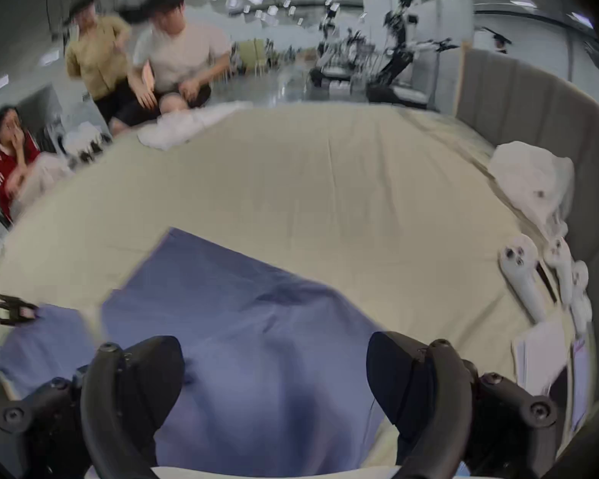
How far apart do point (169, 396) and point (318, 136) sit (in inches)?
21.77

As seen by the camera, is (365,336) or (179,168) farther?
(179,168)

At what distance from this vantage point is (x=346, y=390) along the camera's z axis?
161 millimetres

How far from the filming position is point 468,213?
30.4 centimetres

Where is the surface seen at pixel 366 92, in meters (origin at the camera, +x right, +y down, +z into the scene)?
(0.818, -1.690, 2.070)

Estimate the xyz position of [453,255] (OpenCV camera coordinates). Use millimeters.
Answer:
(214, 23, 253)

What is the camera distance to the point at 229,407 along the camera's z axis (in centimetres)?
14.3

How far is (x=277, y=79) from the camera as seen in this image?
4.043 meters

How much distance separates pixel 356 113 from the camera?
2.084ft

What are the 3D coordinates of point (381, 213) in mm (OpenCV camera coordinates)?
(123, -37, 309)

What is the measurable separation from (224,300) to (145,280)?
0.124 meters

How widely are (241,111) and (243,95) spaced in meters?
3.225

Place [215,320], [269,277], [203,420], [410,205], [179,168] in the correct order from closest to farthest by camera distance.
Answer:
[203,420] < [215,320] < [269,277] < [410,205] < [179,168]

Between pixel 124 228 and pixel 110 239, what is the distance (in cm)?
3.7

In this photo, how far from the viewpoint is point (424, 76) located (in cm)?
240.8

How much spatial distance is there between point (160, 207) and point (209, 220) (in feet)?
0.420

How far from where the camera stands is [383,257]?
259 millimetres

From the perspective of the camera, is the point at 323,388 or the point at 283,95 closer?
the point at 323,388

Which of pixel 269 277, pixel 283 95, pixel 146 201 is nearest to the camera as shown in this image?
pixel 269 277

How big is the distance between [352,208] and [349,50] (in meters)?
4.074

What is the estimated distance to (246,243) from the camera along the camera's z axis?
0.922 feet

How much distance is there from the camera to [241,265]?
250 millimetres

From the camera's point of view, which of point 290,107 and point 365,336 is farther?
point 290,107
